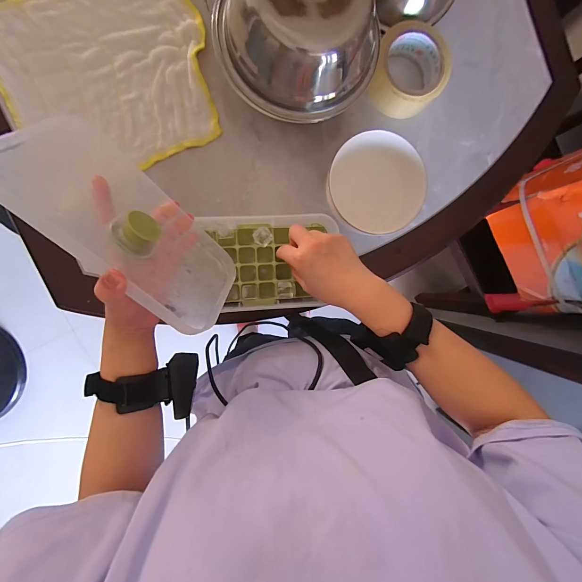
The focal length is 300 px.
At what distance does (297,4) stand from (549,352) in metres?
0.83

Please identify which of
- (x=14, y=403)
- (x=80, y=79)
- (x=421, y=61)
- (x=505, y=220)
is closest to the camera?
(x=80, y=79)

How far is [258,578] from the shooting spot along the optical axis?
147 mm

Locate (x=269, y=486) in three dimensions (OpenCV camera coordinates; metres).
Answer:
(-0.014, 0.124, 0.187)

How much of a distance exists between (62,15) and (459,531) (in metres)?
0.64

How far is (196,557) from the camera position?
0.16 metres

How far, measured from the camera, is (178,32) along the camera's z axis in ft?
1.27

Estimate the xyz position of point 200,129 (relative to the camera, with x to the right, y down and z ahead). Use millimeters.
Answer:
(-123, -219, 403)

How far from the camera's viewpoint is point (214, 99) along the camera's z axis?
40.3 centimetres

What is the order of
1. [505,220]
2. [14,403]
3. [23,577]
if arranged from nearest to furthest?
[23,577], [505,220], [14,403]

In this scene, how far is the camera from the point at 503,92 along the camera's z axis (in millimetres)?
457

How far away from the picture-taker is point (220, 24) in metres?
0.34

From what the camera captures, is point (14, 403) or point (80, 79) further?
point (14, 403)

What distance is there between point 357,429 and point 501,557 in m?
0.10

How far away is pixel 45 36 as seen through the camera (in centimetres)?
37.2

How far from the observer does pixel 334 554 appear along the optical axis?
155 millimetres

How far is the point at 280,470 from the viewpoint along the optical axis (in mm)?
198

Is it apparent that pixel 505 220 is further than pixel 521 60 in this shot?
Yes

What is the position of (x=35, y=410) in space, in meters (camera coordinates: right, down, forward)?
(-1.029, 0.482, 1.192)

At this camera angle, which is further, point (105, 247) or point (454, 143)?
point (454, 143)

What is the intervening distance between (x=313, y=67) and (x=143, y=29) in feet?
0.78

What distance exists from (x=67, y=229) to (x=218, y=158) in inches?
9.25

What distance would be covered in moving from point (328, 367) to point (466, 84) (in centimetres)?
47.7
